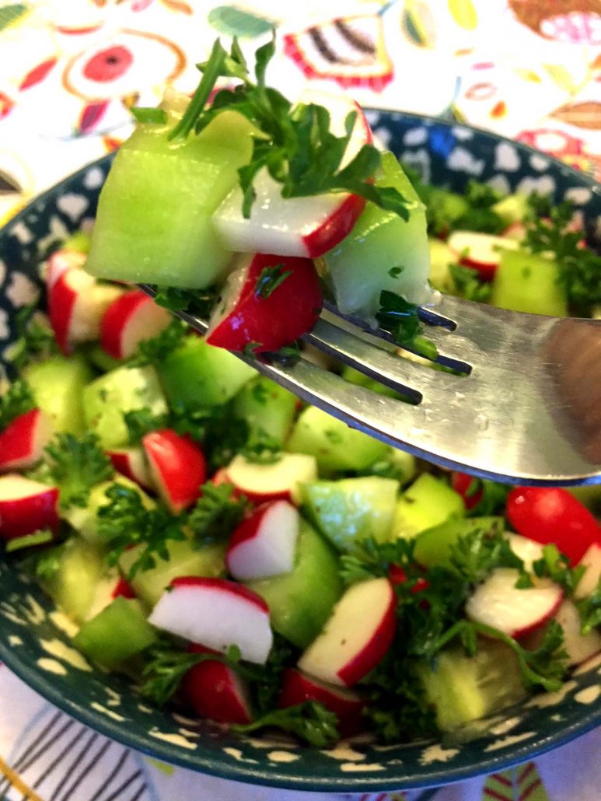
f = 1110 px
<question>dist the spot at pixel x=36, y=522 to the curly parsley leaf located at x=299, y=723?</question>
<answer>6.8 cm</answer>
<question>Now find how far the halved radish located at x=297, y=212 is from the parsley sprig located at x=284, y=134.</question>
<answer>1.1 cm</answer>
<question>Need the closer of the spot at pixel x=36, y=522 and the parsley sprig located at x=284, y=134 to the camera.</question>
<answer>the parsley sprig located at x=284, y=134</answer>
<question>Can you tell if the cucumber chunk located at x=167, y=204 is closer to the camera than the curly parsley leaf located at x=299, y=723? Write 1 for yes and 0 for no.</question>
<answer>1</answer>
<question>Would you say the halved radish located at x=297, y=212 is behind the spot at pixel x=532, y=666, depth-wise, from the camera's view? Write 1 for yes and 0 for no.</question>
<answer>0</answer>
